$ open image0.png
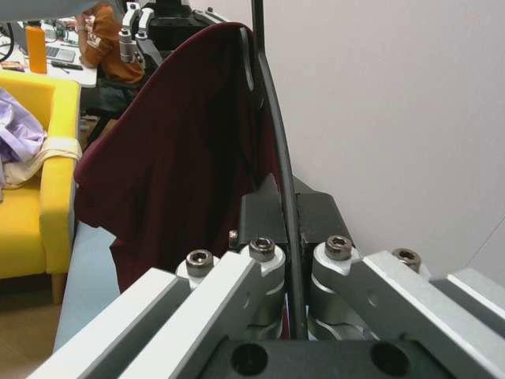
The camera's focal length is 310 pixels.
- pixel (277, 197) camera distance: 16.3cm
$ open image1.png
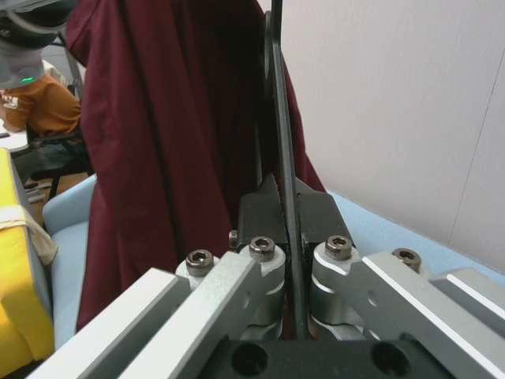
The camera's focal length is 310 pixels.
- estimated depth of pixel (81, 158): 161.0cm
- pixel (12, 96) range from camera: 143.1cm
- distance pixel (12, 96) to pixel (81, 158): 39.4cm
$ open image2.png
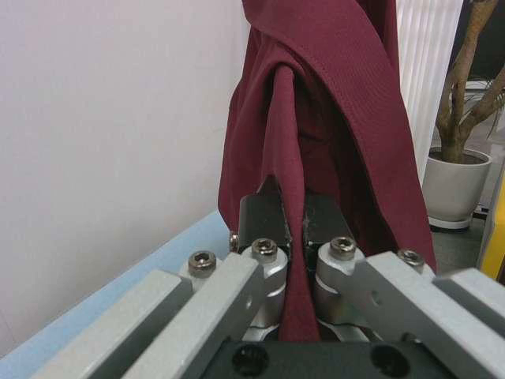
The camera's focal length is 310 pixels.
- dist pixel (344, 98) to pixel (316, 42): 3.5cm
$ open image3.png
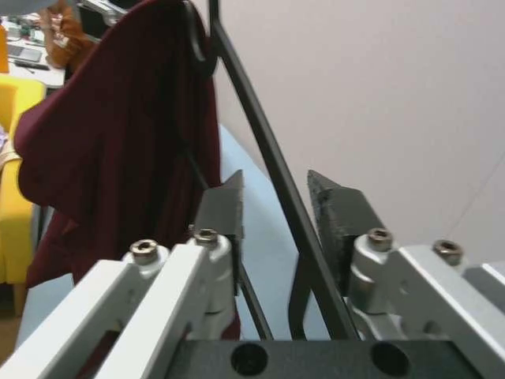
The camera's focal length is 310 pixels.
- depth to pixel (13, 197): 97.3cm
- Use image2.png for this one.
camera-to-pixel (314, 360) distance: 7.7cm
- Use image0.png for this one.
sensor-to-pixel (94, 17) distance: 152.0cm
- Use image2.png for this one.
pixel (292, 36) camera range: 17.6cm
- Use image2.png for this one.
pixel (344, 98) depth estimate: 17.6cm
